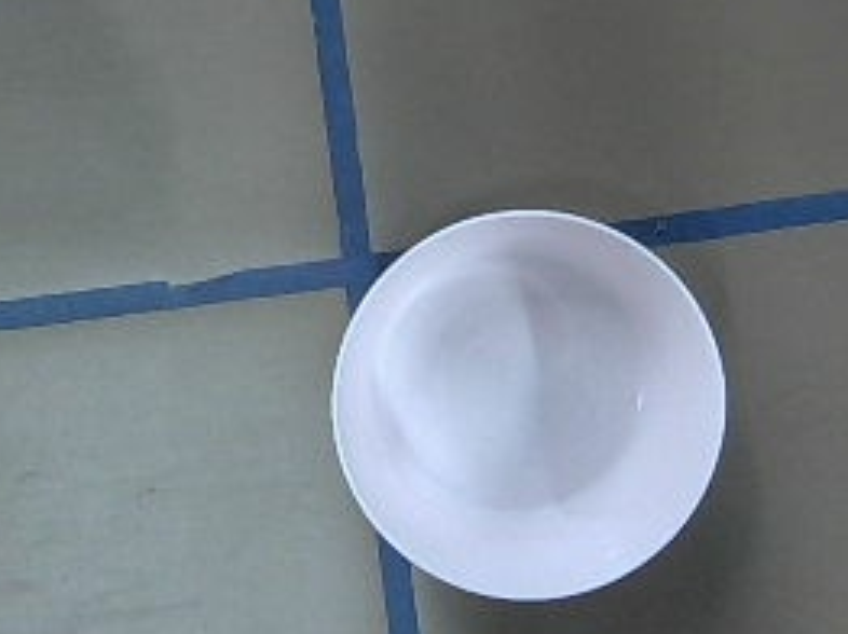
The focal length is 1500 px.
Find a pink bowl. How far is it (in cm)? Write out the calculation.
Pixel: (529, 409)
Opposite edges: (331, 407), (726, 407)
Size in pixels = 726 - 331 = 395 px
Actual size ≈ 12.3 cm
Distance = focal length × actual size / size in pixels = 1500 × 12.3 / 395 = 46.7 cm
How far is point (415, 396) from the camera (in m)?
0.51
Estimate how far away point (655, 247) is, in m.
0.51
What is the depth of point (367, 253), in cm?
50.7
